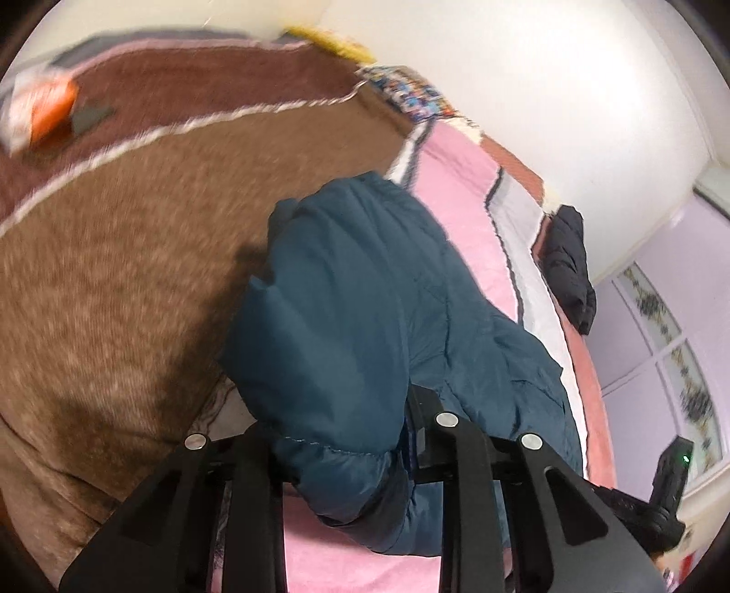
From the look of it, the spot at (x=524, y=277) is 0.742 meters from the camera.
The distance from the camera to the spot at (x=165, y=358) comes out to 0.158 meters.
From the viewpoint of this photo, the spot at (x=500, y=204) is 1.065 meters away.
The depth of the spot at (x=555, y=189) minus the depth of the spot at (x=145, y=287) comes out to 1.126 meters.
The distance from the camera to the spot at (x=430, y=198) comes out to 0.602 meters.
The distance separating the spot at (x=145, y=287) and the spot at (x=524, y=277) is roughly 0.868 meters.
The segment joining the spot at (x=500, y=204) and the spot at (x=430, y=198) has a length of 0.665 meters.
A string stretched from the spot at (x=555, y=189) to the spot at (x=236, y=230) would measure 1.754 meters.
